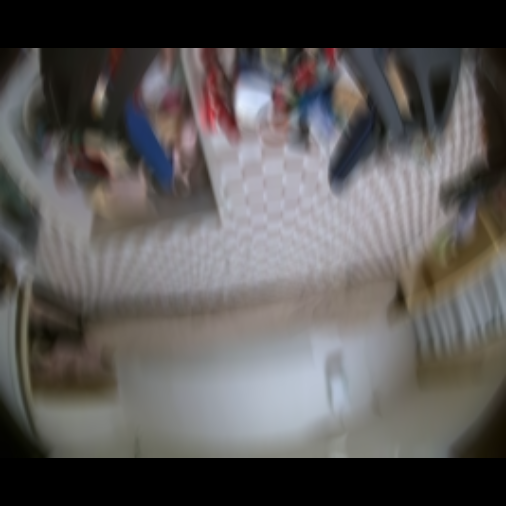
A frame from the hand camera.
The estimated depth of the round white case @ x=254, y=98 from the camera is 8 inches.
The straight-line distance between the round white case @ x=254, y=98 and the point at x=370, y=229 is 23 inches.
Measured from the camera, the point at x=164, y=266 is 23 inches away.
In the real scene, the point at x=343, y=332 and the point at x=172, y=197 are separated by 48 inches, point to point.
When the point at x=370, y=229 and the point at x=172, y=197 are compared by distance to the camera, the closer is the point at x=172, y=197.
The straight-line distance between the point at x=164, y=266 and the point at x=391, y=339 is 59 inches.
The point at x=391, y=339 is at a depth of 39 inches.
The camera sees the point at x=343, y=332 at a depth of 41 inches.
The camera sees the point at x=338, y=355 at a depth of 39 inches.
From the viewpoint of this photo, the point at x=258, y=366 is 39 inches away.
